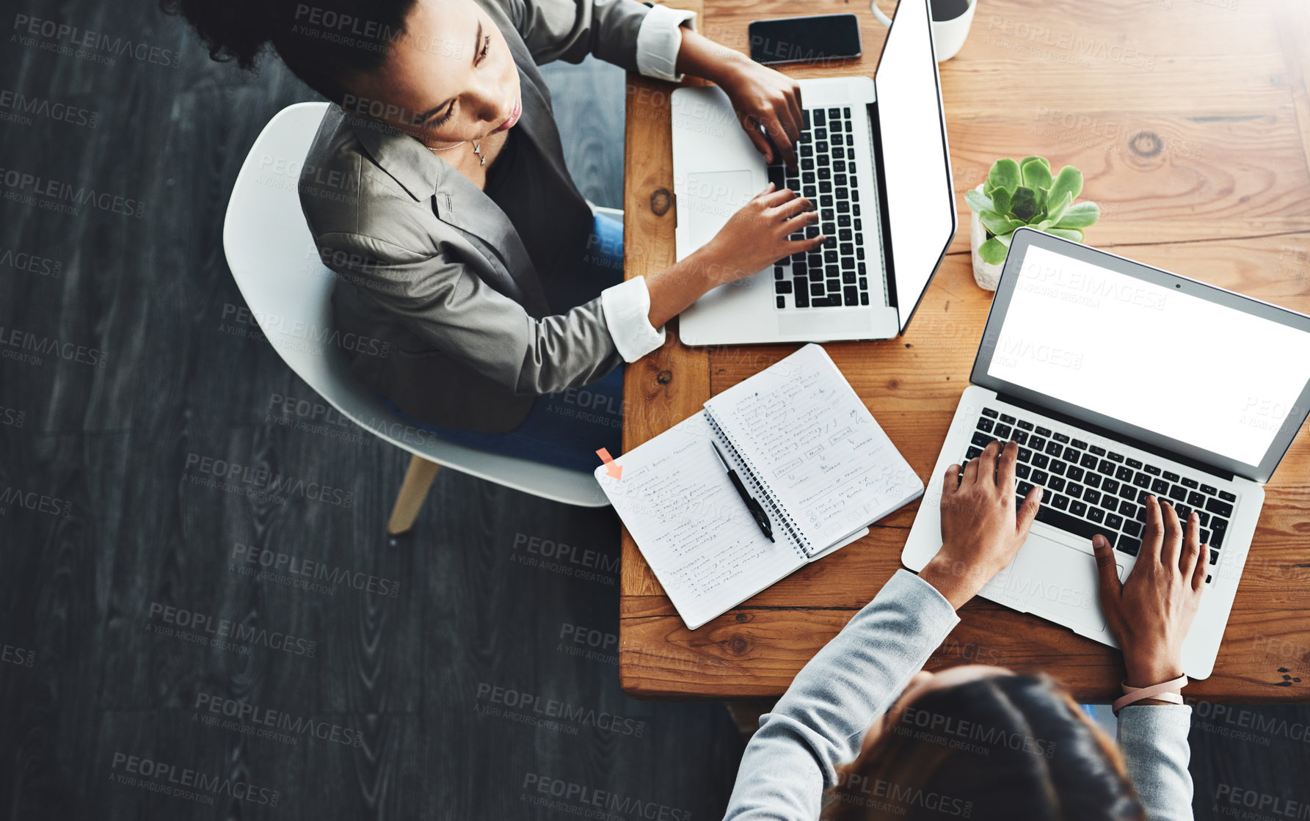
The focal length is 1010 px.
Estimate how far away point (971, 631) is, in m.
1.01
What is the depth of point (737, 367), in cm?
111.4
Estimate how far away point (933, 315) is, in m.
1.11
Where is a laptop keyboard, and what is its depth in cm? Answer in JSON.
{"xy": [1101, 483], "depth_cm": 102.7}
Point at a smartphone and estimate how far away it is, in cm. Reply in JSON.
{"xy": [804, 39], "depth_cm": 123.7}
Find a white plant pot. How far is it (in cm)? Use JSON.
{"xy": [981, 267], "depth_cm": 109.1}
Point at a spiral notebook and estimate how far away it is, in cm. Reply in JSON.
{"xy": [777, 469], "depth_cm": 106.8}
